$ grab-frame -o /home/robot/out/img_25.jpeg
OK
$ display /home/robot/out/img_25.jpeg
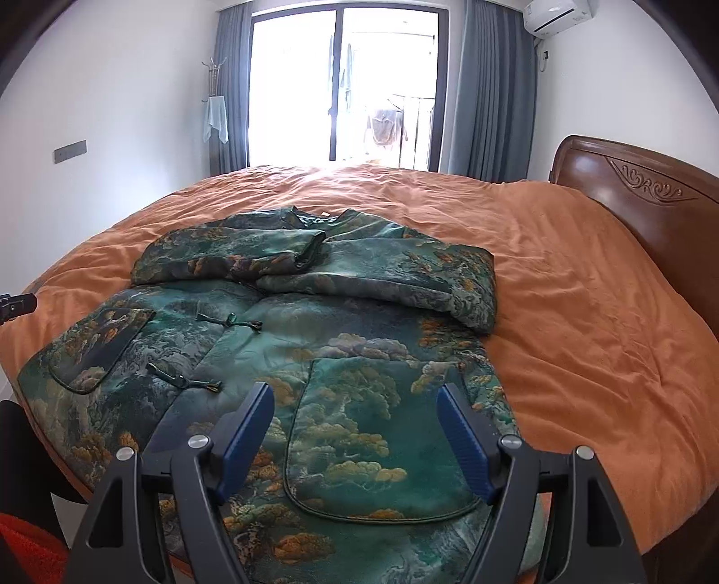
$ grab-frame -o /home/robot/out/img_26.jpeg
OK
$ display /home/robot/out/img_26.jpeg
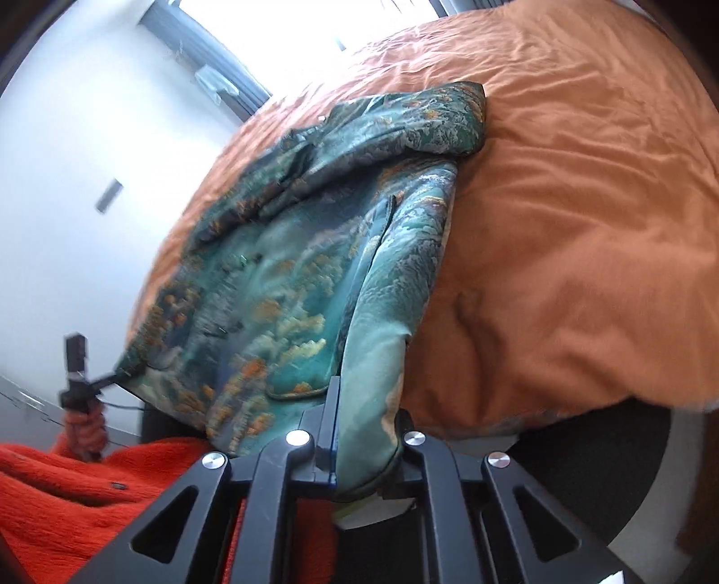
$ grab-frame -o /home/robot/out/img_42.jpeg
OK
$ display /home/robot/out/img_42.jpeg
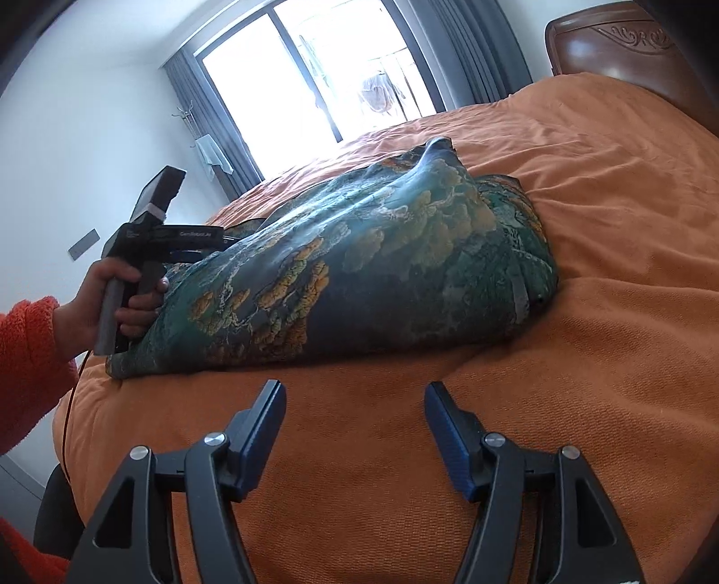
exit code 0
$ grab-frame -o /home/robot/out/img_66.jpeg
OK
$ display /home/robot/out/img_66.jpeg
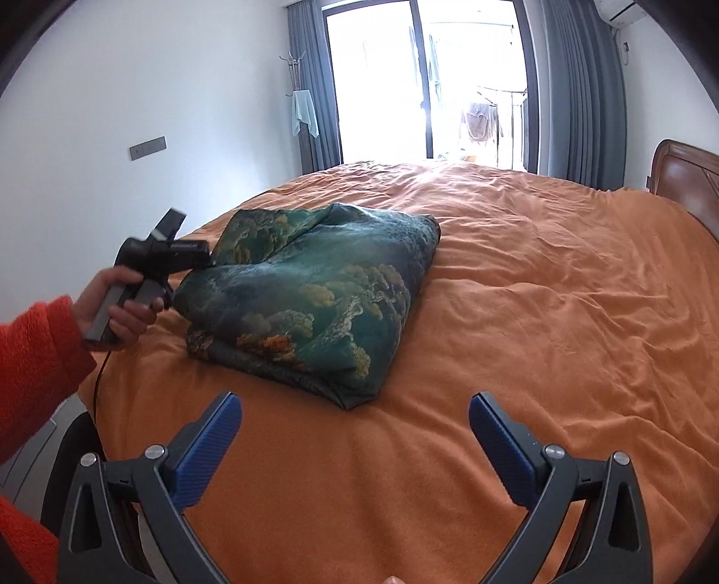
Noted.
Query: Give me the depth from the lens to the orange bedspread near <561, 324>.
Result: About 263 millimeters.
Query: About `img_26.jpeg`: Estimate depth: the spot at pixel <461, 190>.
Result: I'd say 228 millimeters.
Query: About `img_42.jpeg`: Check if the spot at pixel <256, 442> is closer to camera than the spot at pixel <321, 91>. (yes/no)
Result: Yes.
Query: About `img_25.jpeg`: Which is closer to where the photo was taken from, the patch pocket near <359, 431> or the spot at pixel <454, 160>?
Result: The patch pocket near <359, 431> is in front.
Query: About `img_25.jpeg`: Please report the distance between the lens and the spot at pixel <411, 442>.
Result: Roughly 171 millimeters.
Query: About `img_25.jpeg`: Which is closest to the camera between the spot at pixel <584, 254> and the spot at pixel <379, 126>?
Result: The spot at pixel <584, 254> is closer to the camera.
